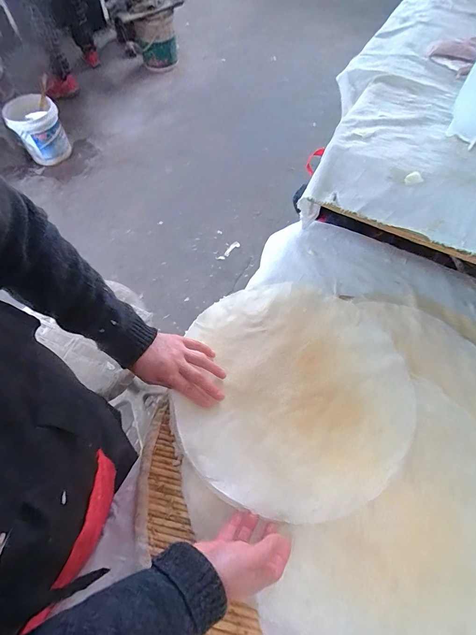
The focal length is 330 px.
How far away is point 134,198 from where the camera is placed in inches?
76.20

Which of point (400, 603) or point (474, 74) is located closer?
point (400, 603)

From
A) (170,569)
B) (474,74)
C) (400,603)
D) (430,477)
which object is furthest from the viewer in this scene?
(474,74)

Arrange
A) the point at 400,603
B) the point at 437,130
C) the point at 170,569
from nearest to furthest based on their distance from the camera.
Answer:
the point at 170,569, the point at 400,603, the point at 437,130

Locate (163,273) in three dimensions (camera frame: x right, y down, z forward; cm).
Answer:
(-35.7, -20.9, 156.2)

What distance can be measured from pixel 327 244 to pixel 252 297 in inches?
8.31

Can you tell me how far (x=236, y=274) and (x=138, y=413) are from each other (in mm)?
755

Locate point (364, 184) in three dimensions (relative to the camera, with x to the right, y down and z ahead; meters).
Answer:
(0.200, -0.209, 0.514)

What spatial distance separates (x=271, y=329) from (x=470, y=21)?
922 mm

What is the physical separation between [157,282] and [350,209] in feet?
3.82

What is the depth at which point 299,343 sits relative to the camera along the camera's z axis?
542 mm

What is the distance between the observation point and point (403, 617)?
1.231 ft

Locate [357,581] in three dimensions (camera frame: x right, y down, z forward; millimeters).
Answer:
(144, 318, 394)

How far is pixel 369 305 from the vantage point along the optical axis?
1.898 ft

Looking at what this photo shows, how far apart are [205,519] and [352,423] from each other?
0.24 metres

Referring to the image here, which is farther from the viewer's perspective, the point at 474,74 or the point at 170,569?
the point at 474,74

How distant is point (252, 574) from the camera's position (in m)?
0.32

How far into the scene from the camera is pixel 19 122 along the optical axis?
1.81m

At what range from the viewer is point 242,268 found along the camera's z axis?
5.128 feet

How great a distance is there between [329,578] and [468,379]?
34.1 cm

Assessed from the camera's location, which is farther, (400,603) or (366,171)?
(366,171)

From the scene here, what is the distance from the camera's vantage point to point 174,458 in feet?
1.54

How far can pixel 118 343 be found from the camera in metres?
0.45
